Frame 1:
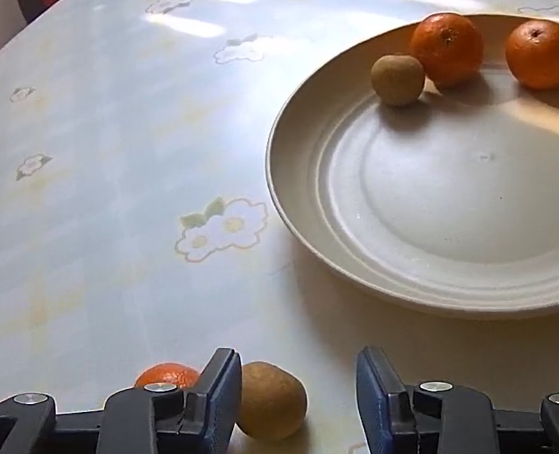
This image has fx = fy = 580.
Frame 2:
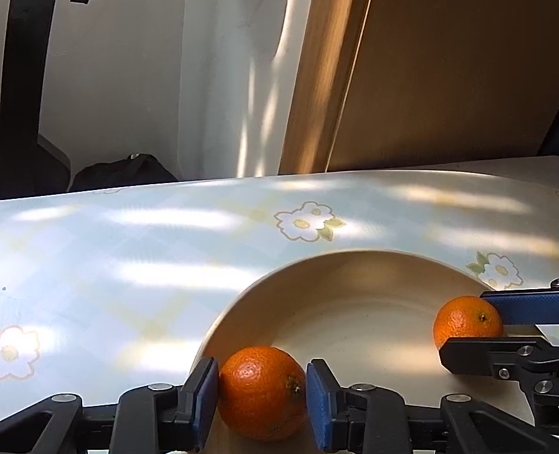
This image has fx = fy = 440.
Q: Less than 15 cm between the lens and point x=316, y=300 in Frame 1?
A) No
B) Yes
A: A
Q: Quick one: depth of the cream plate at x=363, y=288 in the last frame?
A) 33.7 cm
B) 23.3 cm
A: B
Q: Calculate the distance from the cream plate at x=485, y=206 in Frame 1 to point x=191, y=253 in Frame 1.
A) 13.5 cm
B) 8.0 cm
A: A
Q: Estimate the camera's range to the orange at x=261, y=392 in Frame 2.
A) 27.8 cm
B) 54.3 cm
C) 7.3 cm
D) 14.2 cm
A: D
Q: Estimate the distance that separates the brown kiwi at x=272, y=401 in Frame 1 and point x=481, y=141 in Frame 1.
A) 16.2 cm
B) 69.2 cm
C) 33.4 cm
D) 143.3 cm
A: A
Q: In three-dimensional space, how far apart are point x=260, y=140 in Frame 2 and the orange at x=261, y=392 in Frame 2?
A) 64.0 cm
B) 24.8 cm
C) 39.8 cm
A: C
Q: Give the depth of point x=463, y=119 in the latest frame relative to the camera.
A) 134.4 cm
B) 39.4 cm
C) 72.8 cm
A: B
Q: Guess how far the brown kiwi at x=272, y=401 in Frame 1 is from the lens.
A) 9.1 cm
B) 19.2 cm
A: B
